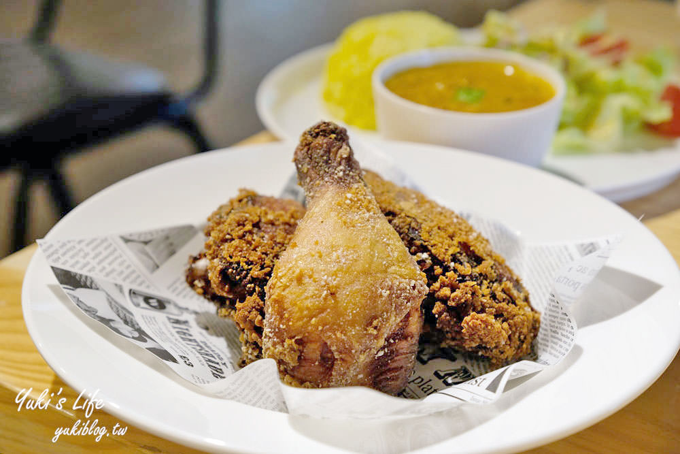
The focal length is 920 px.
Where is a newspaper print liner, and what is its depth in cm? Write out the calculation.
Position in the image: (213, 344)
Opposite edges: (66, 295), (572, 327)
Size in pixels = √((572 − 66)² + (327 − 295)²) = 507 px
Real size ≈ 20.0 cm
Depth = focal length × real size ÷ size in pixels = 920 × 20.0 ÷ 507 = 36.3 cm
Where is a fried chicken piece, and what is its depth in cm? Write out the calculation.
Position in the image: (342, 280)
Opposite edges: (328, 122), (352, 384)
Size in pixels = √((352 − 328)² + (384 − 122)²) = 263 px
Real size ≈ 9.4 cm
Depth = focal length × real size ÷ size in pixels = 920 × 9.4 ÷ 263 = 32.9 cm
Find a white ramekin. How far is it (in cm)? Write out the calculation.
Position in the image: (467, 126)
Opposite edges: (373, 96), (557, 123)
Size in pixels = √((557 − 373)² + (123 − 96)²) = 186 px
Real size ≈ 9.9 cm
Depth = focal length × real size ÷ size in pixels = 920 × 9.9 ÷ 186 = 49.0 cm
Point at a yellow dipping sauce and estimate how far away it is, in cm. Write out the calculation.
Position in the image: (472, 86)
Opposite edges: (385, 83), (553, 90)
Size in pixels = √((553 − 385)² + (90 − 83)²) = 168 px
Real size ≈ 9.6 cm
Depth = focal length × real size ÷ size in pixels = 920 × 9.6 ÷ 168 = 52.6 cm
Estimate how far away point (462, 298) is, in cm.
34.5
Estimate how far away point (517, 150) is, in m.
0.490
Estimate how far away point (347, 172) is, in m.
0.356
